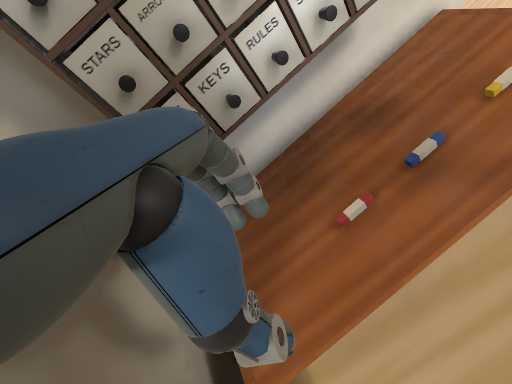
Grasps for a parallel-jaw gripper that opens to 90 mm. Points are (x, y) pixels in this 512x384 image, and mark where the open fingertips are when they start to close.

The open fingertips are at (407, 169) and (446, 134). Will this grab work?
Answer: Yes

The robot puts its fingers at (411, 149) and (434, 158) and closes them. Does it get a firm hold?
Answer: Yes

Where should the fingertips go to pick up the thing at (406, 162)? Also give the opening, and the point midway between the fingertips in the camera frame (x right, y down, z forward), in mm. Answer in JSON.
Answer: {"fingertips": [[416, 146], [435, 155]], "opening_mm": 37, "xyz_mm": [280, -68, 461]}

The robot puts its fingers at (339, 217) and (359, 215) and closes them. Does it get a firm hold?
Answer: No

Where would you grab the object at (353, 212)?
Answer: [[336, 229], [375, 192]]

